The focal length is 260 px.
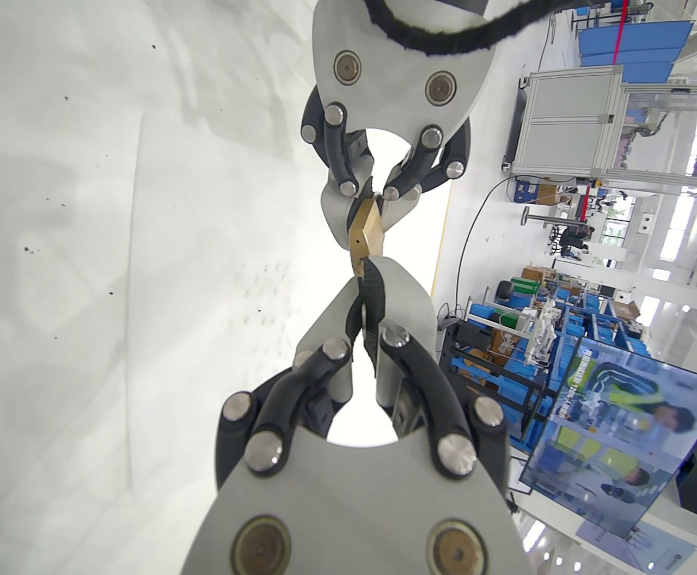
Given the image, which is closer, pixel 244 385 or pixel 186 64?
pixel 186 64

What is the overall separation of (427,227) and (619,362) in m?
2.177

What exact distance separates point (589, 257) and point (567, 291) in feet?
4.663

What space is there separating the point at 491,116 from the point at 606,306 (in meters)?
5.019

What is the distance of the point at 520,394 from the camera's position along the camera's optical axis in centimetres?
234.6

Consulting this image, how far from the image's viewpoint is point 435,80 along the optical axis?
0.106 meters

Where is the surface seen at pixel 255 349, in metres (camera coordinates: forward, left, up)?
(0.241, 0.088, -0.070)

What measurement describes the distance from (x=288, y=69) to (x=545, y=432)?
277.0cm

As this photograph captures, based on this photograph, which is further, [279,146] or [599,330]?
[599,330]

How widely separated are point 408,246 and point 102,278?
0.349 m

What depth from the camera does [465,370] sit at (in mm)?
2621

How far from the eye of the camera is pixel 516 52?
2266 mm

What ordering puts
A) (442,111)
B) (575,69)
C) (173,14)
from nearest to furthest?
(442,111) < (173,14) < (575,69)

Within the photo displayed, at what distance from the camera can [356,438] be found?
442mm

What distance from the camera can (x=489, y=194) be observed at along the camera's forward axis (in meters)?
2.582

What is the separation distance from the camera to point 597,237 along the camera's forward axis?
5.549 metres

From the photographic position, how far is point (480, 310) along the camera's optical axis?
2.972 meters

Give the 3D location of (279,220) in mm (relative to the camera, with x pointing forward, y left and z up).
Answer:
(227, 61, 48)

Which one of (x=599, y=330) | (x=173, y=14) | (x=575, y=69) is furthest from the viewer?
(x=599, y=330)

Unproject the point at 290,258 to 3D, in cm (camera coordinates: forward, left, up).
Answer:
(24.5, 5.5, 1.6)

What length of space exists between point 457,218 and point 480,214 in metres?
0.542

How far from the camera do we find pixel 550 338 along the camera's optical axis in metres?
2.742

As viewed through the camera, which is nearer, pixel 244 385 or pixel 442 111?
pixel 442 111
